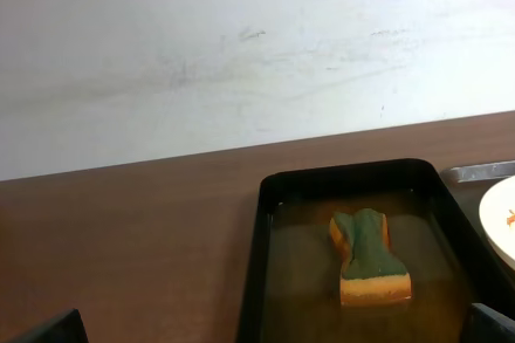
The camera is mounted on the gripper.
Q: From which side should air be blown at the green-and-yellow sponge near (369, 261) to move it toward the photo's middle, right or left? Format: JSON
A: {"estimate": "right"}
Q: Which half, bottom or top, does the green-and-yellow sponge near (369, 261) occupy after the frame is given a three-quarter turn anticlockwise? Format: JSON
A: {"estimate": "bottom"}
